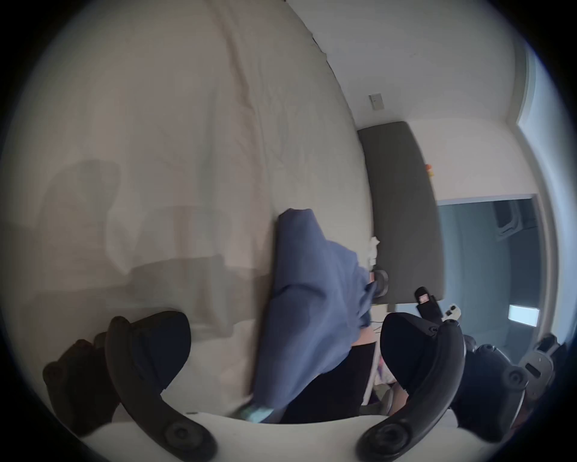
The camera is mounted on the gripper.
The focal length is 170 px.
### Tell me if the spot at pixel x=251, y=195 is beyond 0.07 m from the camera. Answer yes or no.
Yes.

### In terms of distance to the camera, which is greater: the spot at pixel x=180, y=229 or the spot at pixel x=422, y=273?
The spot at pixel x=422, y=273.

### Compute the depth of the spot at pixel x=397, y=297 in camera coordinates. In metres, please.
About 0.87 m.

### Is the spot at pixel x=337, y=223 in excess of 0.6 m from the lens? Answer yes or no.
No.

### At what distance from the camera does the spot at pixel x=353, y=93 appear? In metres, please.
About 1.00 m.

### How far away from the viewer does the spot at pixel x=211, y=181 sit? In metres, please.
About 0.11 m.

